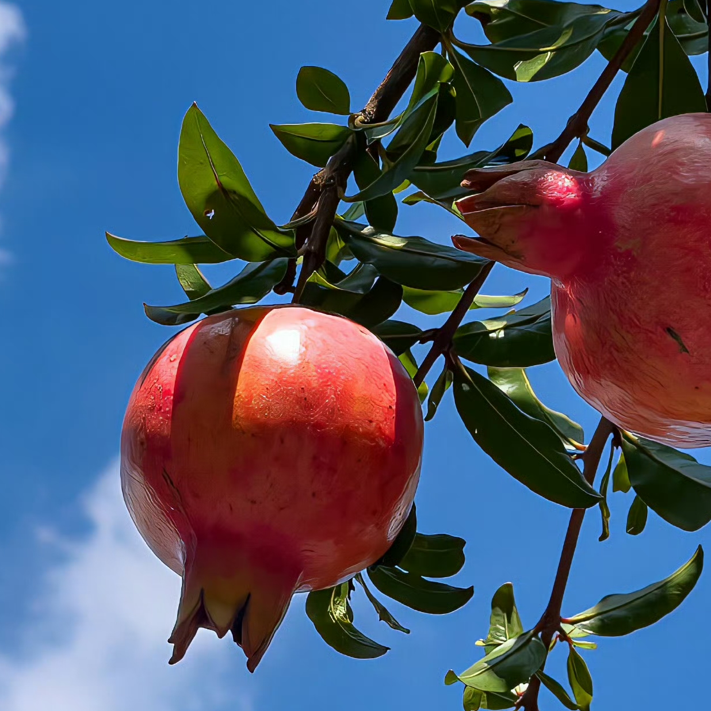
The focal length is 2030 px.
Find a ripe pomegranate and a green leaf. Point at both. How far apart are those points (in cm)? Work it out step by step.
Ripe pomegranate: at (694, 275), depth ~ 48.4 cm
Green leaf: at (224, 194), depth ~ 58.0 cm
Offset in the image plane ~ 12.7 cm
Depth offset = 58.0 - 48.4 = 9.6 cm
Total distance = sqrt(offset in the image plane**2 + depth offset**2) = sqrt(12.7**2 + 9.6**2) = 15.9 cm
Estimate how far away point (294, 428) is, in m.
0.517
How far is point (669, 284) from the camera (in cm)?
48.6
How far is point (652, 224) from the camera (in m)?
0.490
